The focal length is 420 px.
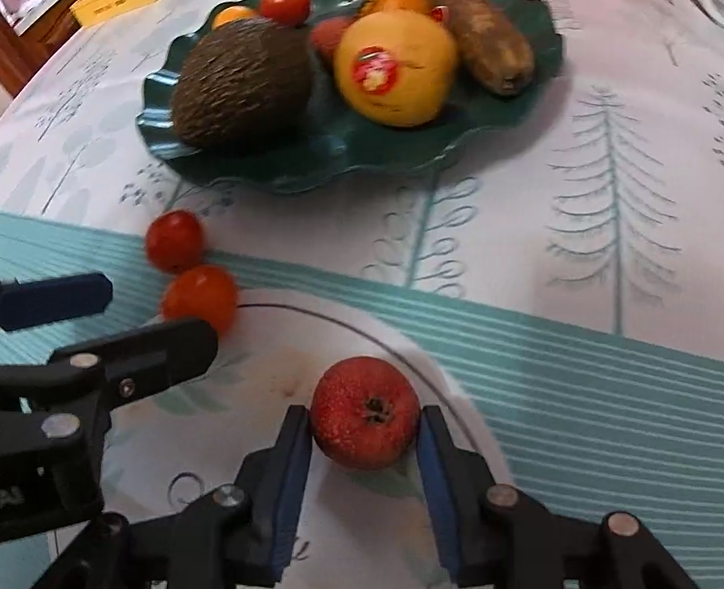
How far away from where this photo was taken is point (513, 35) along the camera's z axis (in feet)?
0.49

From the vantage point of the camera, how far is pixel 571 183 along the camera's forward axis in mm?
159

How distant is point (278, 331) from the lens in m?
0.15

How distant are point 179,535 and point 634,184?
20.6cm

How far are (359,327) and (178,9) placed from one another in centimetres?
41.6

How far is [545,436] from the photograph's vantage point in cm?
12.1

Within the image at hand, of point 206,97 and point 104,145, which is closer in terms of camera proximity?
point 206,97

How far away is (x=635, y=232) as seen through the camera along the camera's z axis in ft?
0.47

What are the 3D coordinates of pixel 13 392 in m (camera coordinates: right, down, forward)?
(-0.076, 0.020, 0.064)

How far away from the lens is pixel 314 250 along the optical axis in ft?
0.54

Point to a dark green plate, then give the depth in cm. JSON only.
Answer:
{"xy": [536, 41], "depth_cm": 17.2}

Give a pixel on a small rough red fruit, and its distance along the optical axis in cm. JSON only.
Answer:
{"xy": [365, 412], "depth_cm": 10.6}

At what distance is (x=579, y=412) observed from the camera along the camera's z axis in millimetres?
122

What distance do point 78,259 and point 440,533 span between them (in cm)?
22.4

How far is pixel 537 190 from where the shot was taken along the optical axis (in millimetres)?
160

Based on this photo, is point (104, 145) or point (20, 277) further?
point (104, 145)

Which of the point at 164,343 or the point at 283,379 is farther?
the point at 283,379

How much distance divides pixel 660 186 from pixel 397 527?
0.597 feet

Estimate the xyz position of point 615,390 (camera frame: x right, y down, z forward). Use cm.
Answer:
(8.9, 3.3, 12.2)
